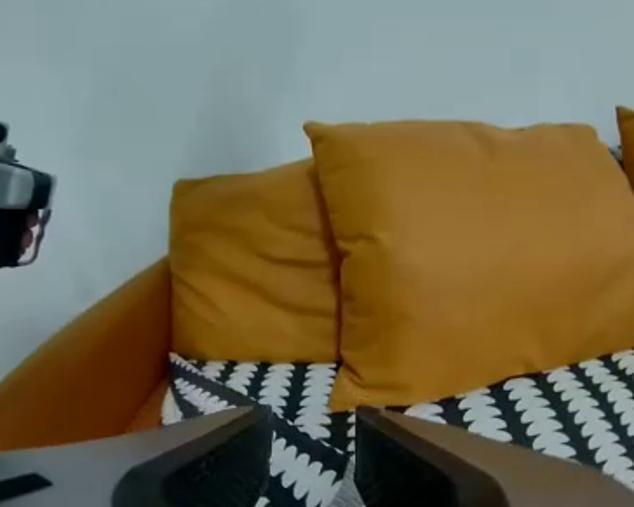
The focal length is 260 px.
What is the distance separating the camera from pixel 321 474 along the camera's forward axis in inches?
8.39

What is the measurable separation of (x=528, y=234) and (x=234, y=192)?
465mm

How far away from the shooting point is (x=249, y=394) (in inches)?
14.00

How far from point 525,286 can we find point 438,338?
0.127 meters

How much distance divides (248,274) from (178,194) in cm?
26.3

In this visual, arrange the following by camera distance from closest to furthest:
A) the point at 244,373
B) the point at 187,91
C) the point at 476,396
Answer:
the point at 476,396 → the point at 244,373 → the point at 187,91

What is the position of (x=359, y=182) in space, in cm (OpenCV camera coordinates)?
(5.2, -8.8, 31.7)

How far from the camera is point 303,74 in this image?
1.726ft

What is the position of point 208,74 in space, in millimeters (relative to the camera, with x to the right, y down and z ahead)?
(-262, -438, 548)

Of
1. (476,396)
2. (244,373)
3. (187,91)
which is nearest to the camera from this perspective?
(476,396)

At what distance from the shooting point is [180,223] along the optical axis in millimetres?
501

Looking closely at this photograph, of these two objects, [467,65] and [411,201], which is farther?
[467,65]

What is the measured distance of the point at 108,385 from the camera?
309 mm

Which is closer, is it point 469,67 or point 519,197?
point 519,197

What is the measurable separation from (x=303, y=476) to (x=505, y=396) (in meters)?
0.256

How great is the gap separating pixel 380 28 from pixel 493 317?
0.591 meters

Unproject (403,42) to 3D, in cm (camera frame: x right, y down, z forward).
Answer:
(18.2, -45.0, 46.6)

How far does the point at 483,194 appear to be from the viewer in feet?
0.937

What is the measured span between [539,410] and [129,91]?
3.497 ft

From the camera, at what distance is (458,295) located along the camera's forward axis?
274 mm

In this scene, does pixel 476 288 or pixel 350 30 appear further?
pixel 350 30

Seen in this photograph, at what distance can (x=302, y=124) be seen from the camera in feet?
1.882

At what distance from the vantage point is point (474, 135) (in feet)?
1.017
